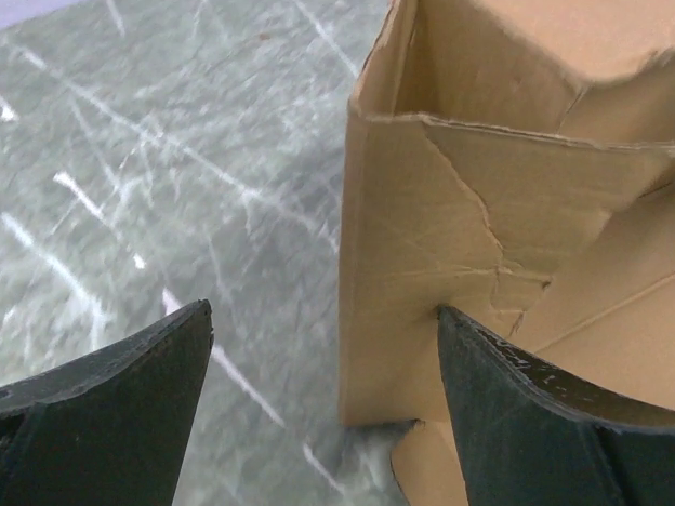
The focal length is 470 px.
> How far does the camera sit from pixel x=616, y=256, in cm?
about 29.3cm
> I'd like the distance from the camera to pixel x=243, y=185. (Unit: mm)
about 303mm
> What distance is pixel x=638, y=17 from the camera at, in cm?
about 10.9cm
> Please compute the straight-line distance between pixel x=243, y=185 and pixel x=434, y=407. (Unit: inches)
about 7.0in
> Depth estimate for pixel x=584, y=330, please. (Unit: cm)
about 26.5cm
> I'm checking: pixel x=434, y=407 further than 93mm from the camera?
yes
